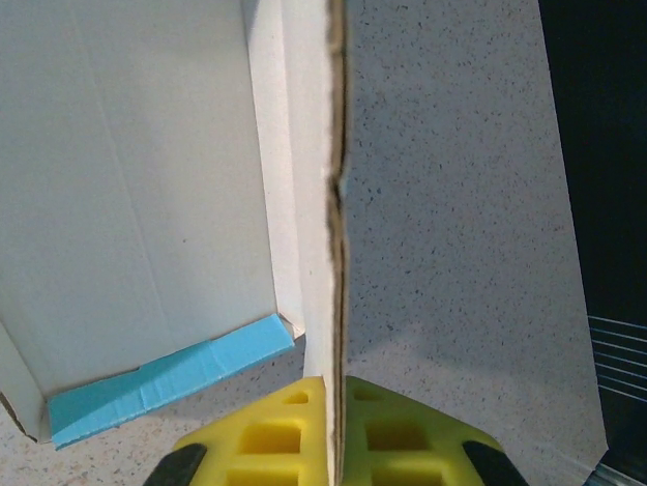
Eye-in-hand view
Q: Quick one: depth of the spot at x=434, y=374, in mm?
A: Roughly 357 millimetres from the viewpoint.
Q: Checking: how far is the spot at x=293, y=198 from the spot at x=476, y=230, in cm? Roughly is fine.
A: Around 22 centimetres, point to point.
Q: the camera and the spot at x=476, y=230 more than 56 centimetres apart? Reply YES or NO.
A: NO
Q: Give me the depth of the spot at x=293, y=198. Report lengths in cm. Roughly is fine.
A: Depth: 22 centimetres.
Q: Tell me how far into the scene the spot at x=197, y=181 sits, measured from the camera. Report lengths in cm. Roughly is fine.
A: Close to 21 centimetres.
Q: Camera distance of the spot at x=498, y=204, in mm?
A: I'd say 385 millimetres.
